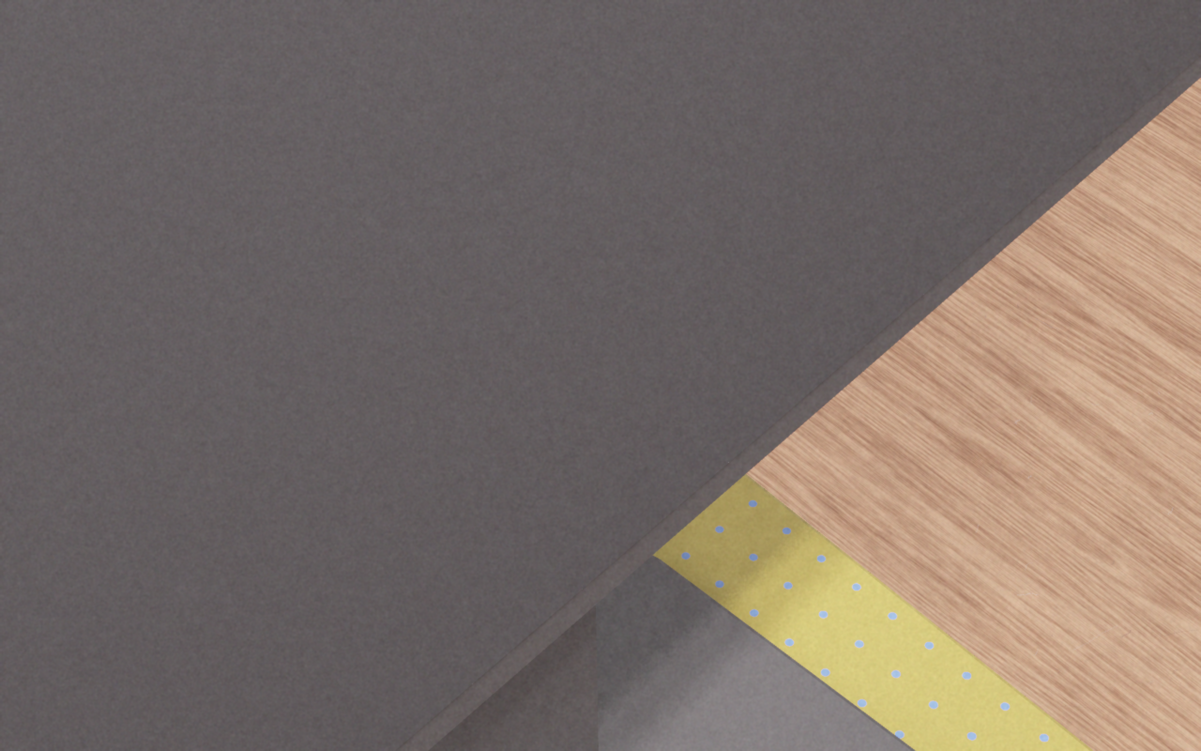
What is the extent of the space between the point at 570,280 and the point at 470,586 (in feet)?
0.235

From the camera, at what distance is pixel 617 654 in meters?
0.660

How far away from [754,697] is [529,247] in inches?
10.70

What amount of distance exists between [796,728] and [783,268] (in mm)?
195

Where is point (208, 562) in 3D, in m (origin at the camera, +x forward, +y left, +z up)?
(0.386, 0.065, -0.031)

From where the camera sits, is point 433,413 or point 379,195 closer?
point 379,195

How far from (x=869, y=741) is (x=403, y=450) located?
0.874 ft

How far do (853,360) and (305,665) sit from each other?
0.173 metres

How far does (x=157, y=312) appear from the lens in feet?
1.118

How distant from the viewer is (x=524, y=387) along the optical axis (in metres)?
0.435

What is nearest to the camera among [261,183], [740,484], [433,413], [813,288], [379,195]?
[261,183]

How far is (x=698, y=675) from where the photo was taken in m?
0.656

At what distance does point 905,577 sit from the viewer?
1710 millimetres

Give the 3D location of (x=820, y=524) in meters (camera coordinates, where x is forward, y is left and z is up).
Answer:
(1.743, -0.165, -0.111)

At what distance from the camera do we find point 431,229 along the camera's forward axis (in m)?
0.383

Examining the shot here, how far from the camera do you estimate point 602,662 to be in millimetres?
659

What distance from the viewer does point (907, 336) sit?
6.119 feet

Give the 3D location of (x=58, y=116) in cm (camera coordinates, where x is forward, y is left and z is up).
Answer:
(30.4, 7.1, 3.4)

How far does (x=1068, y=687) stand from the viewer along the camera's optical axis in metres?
1.646

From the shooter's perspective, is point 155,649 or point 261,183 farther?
point 155,649

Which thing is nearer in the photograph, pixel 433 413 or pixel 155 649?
pixel 155 649

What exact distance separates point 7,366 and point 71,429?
21mm

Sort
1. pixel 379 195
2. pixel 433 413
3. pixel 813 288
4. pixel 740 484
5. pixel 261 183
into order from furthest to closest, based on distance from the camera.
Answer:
pixel 740 484 → pixel 813 288 → pixel 433 413 → pixel 379 195 → pixel 261 183
